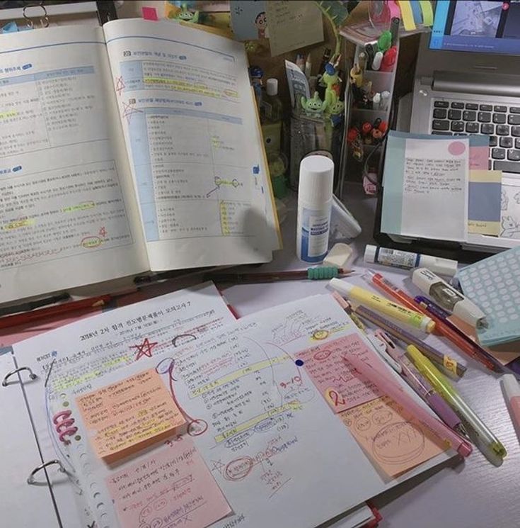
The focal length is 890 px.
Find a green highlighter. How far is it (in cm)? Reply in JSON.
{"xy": [457, 402], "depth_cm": 75.0}
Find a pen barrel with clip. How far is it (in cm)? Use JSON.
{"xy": [410, 406], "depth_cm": 73.9}
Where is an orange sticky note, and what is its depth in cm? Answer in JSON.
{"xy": [129, 415], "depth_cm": 73.8}
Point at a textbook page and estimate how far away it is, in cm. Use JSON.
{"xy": [192, 144], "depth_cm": 85.7}
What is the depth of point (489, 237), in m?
0.847
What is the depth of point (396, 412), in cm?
74.1
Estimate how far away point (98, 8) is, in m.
0.930
